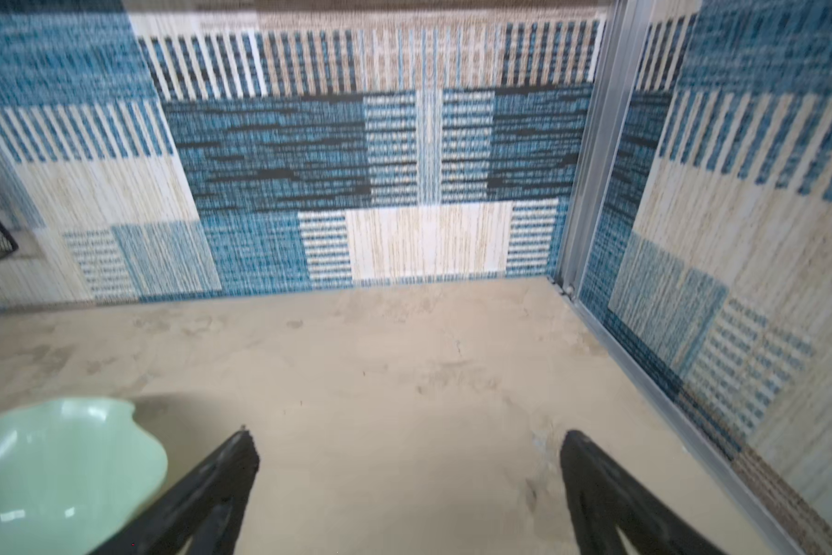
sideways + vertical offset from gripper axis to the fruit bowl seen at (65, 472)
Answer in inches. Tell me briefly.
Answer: Move 10.0 in to the left and 5.5 in down.
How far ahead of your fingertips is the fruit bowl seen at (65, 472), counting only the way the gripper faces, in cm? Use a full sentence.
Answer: Only counting the approach direction, the fruit bowl seen at (65, 472) is forward of the fingertip plane by 8.6 cm.
